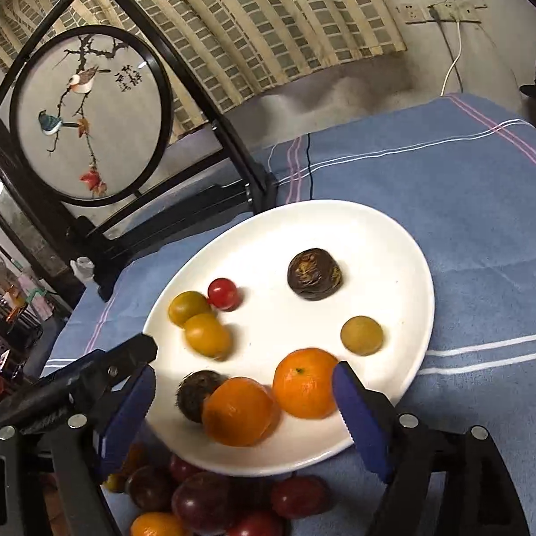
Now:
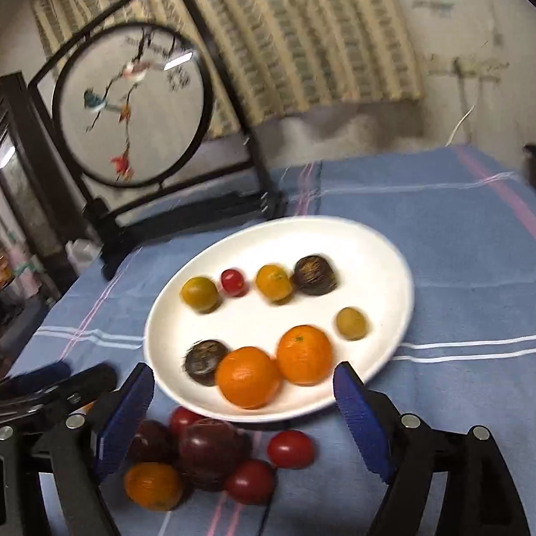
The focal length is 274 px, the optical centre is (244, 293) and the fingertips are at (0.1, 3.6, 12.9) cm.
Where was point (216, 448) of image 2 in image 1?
[214, 506]
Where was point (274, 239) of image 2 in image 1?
[262, 235]
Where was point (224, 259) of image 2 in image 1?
[212, 266]
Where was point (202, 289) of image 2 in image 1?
[190, 307]
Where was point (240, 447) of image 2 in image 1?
[239, 504]
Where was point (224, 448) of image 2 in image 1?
[223, 505]
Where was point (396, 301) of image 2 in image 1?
[413, 296]
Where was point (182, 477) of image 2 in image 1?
[185, 530]
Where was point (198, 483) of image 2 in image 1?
[203, 534]
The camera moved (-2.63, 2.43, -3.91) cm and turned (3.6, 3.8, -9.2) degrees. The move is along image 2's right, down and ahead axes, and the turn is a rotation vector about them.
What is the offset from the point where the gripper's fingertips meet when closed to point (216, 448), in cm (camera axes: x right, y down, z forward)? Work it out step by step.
Same point in image 1: (214, 506)
Lens distortion: too large to triangulate
Estimated depth ≈ 13.5 cm
Right of the camera ≈ -1.6 cm
Down from the camera ≈ 8.7 cm
Offset = (right, down, depth) − fingertips = (-1.6, 8.7, 13.5) − (0.1, 3.6, 12.9) = (-1.7, 5.1, 0.6) cm
Between the fingers? no
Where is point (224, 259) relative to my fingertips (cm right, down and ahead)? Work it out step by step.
Same point in image 1: (212, 266)
Lens distortion: small
Corrected for the turn = (212, 266) rotated by (-3.6, -3.8, 9.2) degrees = (197, 277)
Disparity in x = 197 − 224 = -27 px
Pixels from centre = 197 − 244 = -47 px
Depth = (focal length × move right − pixels from centre × move ahead) ÷ disparity = (274 × (-2.63) − (-47) × (-3.91)) ÷ (-27) = (-720.62 − 183.77) ÷ (-27) = -904.39 ÷ (-27) = 33.5 cm
Right of the camera = (x − centre x) × depth ÷ focal length = (224 − 244) × 33.5 ÷ 274 = -2.4 cm
Down from the camera = (y − centre y) × depth ÷ focal length = (259 − 293) × 33.5 ÷ 274 = -4.2 cm
Offset = (right, down, depth) − fingertips = (-2.4, -4.2, 33.5) − (0.1, 3.6, 12.9) = (-2.5, -7.8, 20.6) cm
Between the fingers? no
